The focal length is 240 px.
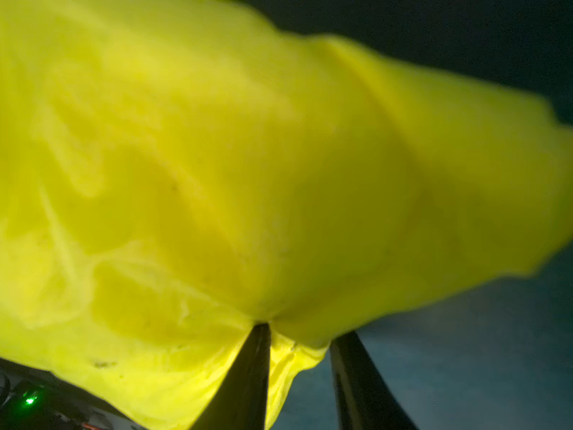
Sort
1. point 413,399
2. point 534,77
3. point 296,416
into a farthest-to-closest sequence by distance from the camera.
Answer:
point 296,416, point 413,399, point 534,77

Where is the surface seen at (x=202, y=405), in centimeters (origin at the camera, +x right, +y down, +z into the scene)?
(-4.3, 9.1, 12.6)

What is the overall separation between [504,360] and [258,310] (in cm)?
8.9

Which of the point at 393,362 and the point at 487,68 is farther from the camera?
the point at 393,362

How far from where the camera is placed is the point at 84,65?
57 millimetres

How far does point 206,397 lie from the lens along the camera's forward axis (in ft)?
0.40

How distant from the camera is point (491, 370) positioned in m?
0.09

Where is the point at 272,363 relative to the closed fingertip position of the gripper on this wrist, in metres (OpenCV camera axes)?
(-0.013, 0.009, 0.007)

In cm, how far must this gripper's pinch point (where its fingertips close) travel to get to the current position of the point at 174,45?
9.9

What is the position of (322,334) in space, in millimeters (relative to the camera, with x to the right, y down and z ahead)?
(13, 41, 88)

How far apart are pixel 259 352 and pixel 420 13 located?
93 mm

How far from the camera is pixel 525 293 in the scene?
0.07 m

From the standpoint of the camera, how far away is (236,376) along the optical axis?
0.224ft

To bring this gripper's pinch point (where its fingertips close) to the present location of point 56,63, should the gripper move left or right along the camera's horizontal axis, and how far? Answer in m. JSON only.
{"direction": "left", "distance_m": 0.062}

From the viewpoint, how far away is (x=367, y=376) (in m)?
0.07

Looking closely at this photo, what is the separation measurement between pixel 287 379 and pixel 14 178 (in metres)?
0.12

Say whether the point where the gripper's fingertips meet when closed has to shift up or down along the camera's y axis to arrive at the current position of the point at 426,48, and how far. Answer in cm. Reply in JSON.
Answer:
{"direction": "up", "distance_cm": 8.4}

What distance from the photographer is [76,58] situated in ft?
0.18

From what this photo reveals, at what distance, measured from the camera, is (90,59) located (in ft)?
0.18

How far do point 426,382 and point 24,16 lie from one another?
164mm

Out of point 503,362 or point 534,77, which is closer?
point 534,77

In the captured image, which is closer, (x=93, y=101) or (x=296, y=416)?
(x=93, y=101)

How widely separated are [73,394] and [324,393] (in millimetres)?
217

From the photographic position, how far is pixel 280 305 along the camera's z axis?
0.09 meters

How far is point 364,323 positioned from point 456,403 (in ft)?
0.19

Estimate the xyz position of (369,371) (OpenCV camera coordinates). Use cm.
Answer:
(2.3, 4.1, 6.8)

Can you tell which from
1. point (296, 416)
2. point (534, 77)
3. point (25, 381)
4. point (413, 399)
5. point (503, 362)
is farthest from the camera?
point (25, 381)
